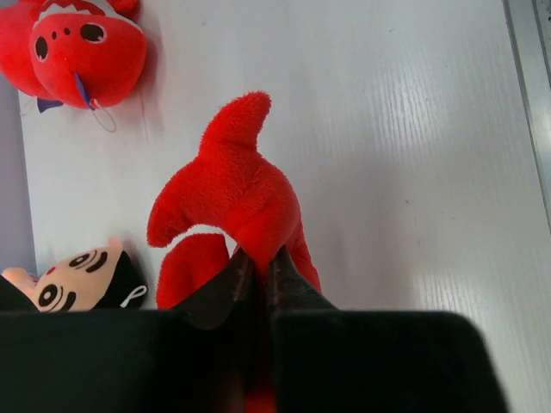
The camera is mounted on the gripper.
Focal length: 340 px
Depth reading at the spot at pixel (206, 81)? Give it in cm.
34.5 cm.
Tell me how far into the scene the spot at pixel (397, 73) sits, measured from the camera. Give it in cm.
24.3 cm.
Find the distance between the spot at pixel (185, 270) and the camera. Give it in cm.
13.6 cm.
